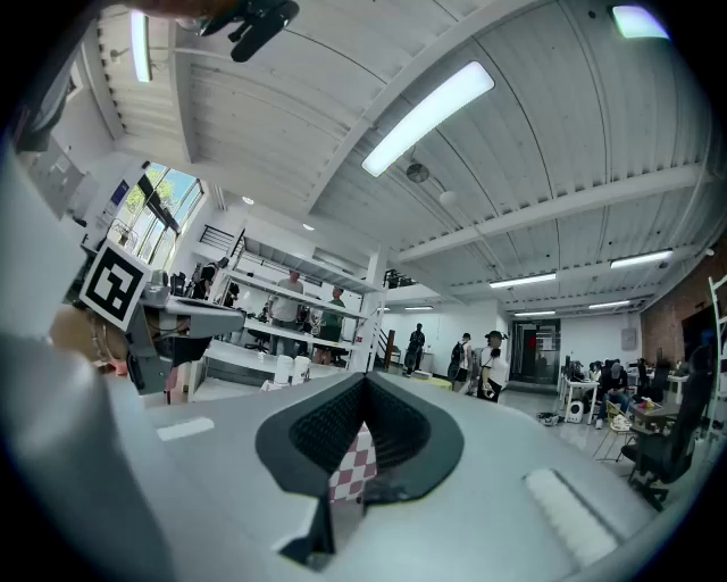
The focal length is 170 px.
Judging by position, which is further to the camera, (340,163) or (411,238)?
(411,238)

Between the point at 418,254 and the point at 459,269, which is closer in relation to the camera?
the point at 418,254

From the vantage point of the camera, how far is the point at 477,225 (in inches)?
79.16

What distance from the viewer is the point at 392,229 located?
266.9 cm

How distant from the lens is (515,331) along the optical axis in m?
4.82

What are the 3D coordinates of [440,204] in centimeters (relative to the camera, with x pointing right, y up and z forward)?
(94.0, 106.0, 193.1)

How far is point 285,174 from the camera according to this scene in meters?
1.91

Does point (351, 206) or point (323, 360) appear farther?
point (323, 360)

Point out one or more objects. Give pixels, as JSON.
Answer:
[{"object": "checked cloth", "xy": [352, 466]}]

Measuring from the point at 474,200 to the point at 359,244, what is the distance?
186.7 cm

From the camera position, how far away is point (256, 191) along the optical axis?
2115 millimetres

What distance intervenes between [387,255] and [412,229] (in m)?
0.81

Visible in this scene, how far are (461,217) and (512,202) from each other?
0.68m

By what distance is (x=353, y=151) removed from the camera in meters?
1.50

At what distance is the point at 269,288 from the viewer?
1585mm

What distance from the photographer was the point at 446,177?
1.55 m

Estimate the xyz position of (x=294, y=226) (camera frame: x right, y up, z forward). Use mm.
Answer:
(-3049, 2644, 6833)

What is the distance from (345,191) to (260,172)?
1.24 metres
